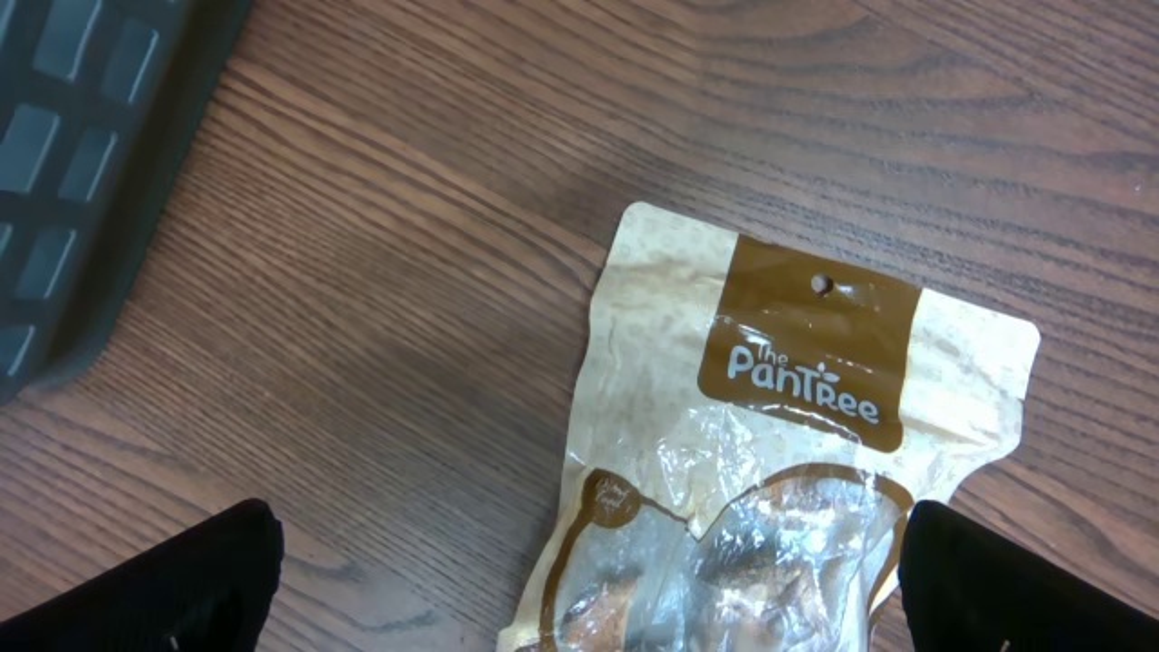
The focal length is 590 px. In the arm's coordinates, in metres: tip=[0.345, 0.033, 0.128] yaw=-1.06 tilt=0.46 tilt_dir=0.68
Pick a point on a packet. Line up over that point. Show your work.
Packet: pixel (803, 390)
Where the gripper would land: (605, 420)
Gap right in the picture ≈ 0.066 m
Gap up in the picture ≈ 0.012 m
Picture right, in the arm's axes = (cos(yaw), sin(yaw)) = (cos(-1.06), sin(-1.06)) = (0.489, -0.872)
Picture up, in the arm's axes = (-sin(yaw), cos(yaw)) = (0.872, 0.489)
Move = gap right * picture right + gap up * picture up = 0.066 * (0.489, -0.872) + 0.012 * (0.872, 0.489) = (0.043, -0.052) m
Goal = tip + move = (0.345, 0.033) + (0.043, -0.052) = (0.388, -0.019) m
Length of the move = sqrt(0.043^2 + (-0.052)^2) = 0.067 m
Already lined up (within 0.02 m)? 0.067 >= 0.02, so no
